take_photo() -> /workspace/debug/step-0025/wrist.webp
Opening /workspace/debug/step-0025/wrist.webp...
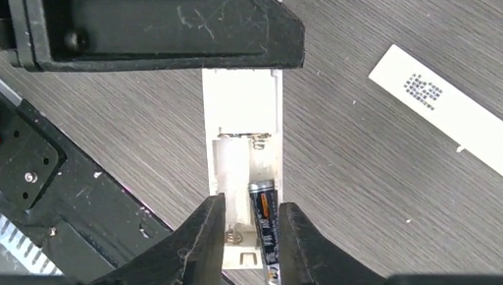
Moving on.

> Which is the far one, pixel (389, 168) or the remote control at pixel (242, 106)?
Pixel (389, 168) lies farther out.
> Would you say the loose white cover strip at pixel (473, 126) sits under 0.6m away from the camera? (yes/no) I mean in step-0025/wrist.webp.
Yes.
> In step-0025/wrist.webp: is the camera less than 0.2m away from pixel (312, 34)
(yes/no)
No.
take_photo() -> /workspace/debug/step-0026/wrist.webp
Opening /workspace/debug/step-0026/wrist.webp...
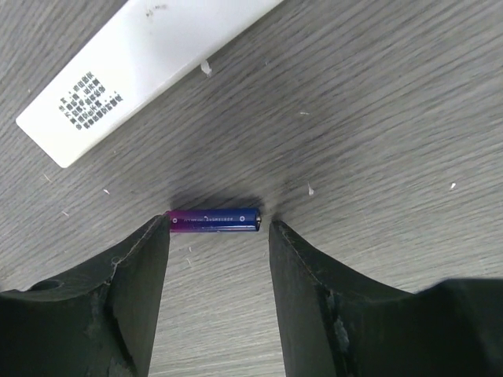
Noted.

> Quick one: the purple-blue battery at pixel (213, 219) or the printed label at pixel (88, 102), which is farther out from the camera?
The purple-blue battery, I'd say.
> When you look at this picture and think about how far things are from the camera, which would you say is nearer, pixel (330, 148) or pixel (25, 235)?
Pixel (330, 148), I think.
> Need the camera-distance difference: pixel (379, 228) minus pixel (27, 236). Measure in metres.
My estimate is -0.048m.
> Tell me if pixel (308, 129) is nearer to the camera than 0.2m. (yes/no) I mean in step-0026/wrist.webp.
Yes.
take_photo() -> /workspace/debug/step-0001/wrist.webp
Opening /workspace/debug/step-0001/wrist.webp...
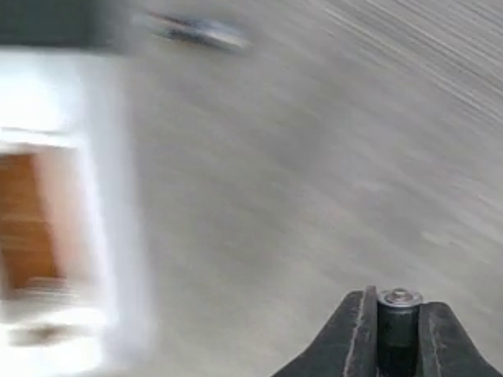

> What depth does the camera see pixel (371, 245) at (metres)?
It's about 0.267m away.
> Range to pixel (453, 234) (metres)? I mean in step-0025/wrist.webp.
Around 0.296m.
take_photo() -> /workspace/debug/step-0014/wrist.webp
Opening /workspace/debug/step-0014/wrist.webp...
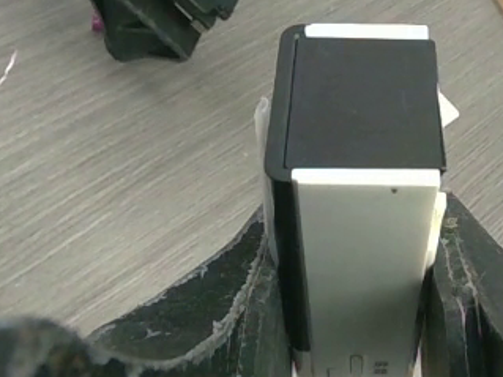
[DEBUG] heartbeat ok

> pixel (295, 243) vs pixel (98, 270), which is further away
Pixel (98, 270) sits farther back.
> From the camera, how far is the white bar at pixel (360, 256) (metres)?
Somewhere near 0.095m.
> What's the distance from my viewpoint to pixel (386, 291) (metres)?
About 0.101m.
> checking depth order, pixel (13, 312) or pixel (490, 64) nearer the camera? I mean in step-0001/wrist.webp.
It looks like pixel (13, 312) is nearer.
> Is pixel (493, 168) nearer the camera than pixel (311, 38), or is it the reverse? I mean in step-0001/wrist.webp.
Pixel (493, 168) is nearer the lens.
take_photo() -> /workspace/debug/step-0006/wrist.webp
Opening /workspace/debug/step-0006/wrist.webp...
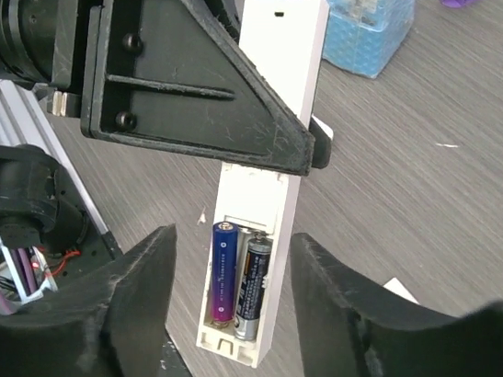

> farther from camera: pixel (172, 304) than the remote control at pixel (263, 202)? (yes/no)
Yes.
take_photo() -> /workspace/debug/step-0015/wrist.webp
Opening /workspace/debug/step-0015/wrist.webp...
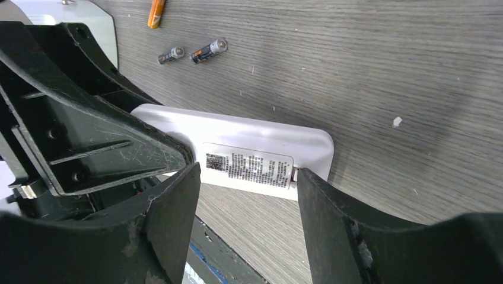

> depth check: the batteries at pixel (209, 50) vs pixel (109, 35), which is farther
Pixel (109, 35) is deeper.
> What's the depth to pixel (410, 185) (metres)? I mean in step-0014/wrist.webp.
0.082m.
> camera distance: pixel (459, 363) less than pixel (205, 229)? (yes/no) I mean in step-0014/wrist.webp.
Yes.
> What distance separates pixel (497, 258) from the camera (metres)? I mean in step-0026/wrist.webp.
Roughly 0.141m from the viewpoint.
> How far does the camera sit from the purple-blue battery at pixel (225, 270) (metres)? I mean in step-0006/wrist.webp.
Roughly 0.160m.
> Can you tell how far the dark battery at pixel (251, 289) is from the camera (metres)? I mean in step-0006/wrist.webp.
Approximately 0.160m.
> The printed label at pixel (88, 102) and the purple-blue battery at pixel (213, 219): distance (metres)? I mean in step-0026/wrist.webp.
Estimated: 0.069m.
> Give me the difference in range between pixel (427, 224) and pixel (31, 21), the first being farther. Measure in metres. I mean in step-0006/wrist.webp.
Pixel (427, 224) is farther by 0.251m.
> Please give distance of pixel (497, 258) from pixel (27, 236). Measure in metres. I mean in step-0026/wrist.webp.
The distance is about 0.235m.
